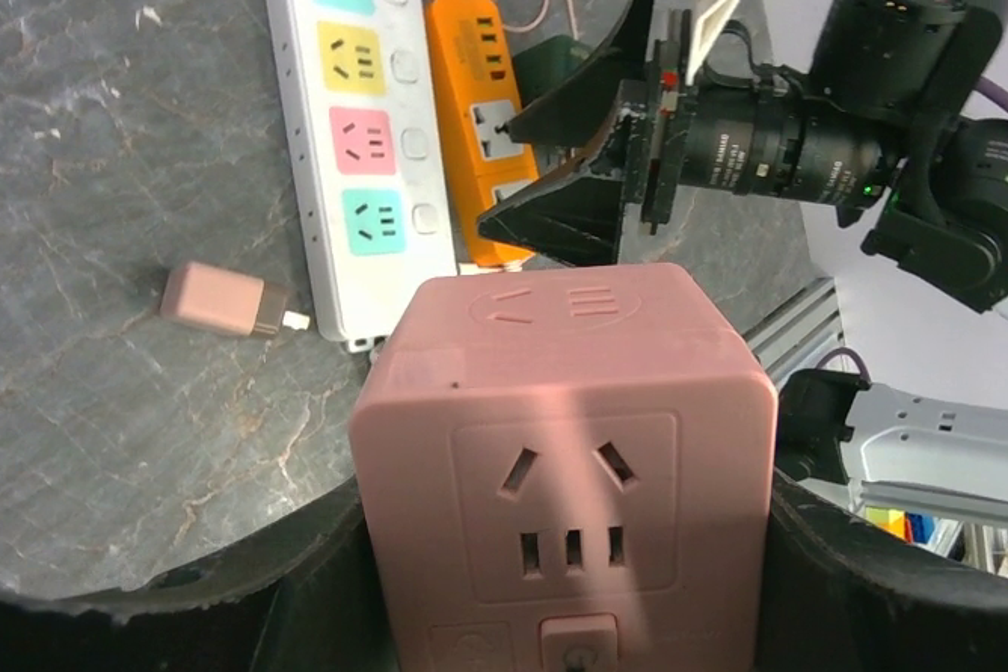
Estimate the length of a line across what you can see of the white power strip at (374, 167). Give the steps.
True size: about 8.1 cm
Edges: (294, 178), (441, 159)
Size in the image = sqrt((441 - 294)^2 + (178 - 159)^2) = 148 px
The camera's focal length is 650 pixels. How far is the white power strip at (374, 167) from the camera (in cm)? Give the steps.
Depth = focal length * true size / size in the image = 650 * 8.1 / 148 = 35.6 cm
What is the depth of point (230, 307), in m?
0.291
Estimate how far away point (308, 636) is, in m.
0.076
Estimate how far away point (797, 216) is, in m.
0.740
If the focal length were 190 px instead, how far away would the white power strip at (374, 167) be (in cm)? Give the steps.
Depth = focal length * true size / size in the image = 190 * 8.1 / 148 = 10.4 cm
